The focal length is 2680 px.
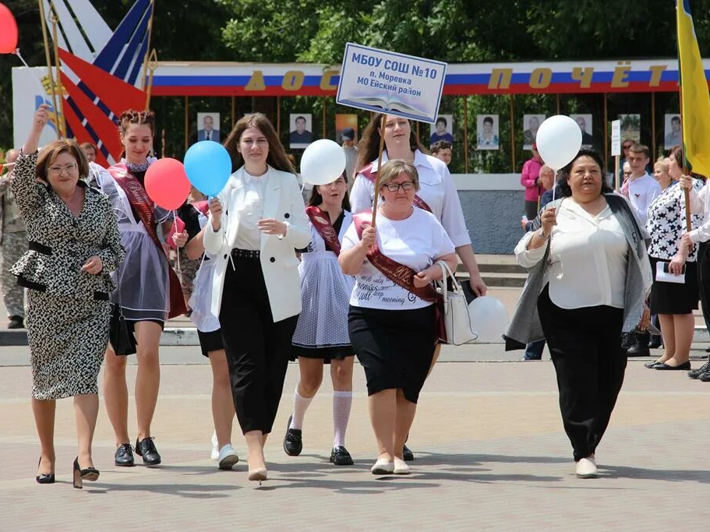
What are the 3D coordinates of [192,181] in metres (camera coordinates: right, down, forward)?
(-0.85, -0.44, 14.02)

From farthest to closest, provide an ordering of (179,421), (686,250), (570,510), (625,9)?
(625,9)
(686,250)
(179,421)
(570,510)

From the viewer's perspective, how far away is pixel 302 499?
43.5 feet

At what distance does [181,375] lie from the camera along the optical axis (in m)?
22.8

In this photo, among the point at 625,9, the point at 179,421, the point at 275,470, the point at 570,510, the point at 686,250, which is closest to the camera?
the point at 570,510

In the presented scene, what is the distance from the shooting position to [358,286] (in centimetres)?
1476

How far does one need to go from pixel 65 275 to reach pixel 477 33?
137 ft

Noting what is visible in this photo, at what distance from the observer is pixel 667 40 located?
52280 mm

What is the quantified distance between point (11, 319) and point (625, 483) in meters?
15.6

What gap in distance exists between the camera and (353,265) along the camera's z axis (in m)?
14.4

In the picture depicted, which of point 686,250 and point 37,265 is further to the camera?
point 686,250

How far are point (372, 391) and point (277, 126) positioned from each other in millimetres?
36577

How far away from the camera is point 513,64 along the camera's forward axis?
48.2 m

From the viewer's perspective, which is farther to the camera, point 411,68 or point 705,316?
point 705,316

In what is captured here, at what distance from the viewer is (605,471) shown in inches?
576

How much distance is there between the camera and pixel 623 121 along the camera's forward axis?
158 feet

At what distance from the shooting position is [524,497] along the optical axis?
524 inches

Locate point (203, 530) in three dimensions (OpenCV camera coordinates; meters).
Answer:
(-0.67, 1.17, 11.88)

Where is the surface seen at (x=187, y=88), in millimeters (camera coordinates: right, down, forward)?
(-3111, -3299, 49767)

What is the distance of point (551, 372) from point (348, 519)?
36.1 feet

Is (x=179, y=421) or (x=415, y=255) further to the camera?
(x=179, y=421)

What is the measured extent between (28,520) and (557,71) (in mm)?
36179

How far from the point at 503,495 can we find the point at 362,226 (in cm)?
190
